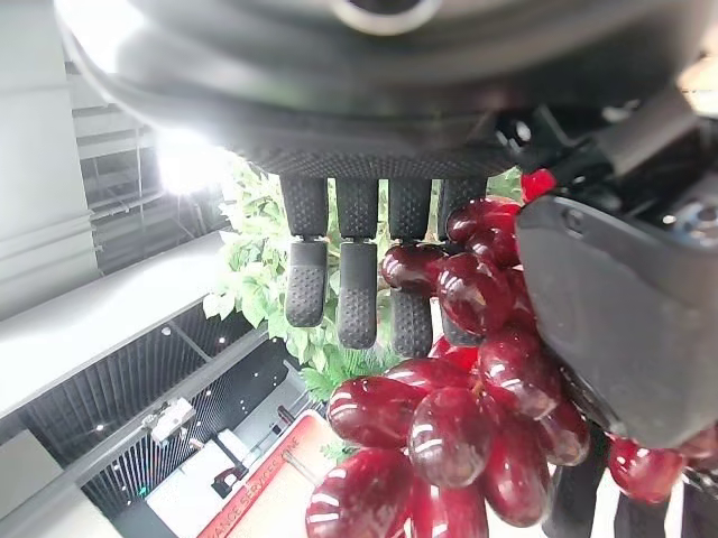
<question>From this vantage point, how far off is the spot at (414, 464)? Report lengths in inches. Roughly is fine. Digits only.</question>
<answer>3</answer>
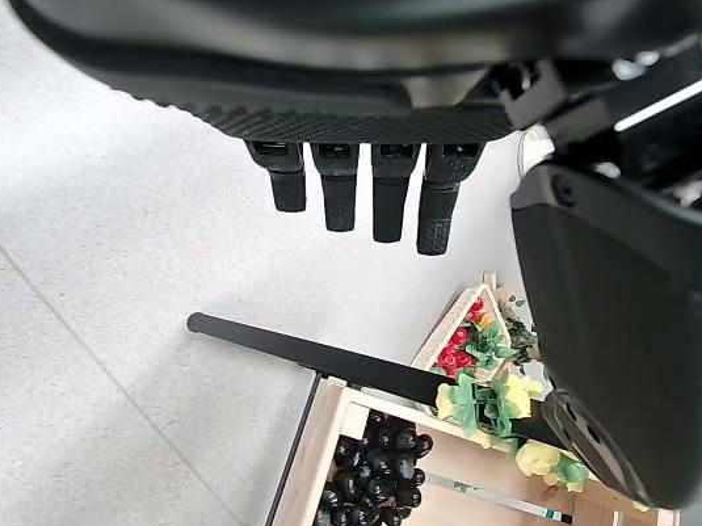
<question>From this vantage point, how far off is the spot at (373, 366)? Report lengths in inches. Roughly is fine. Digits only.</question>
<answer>15</answer>
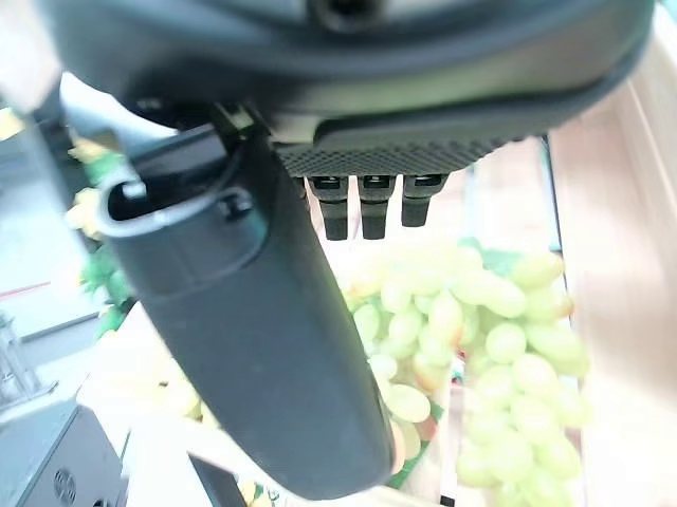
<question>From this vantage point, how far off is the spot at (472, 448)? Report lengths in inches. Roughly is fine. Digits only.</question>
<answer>5</answer>
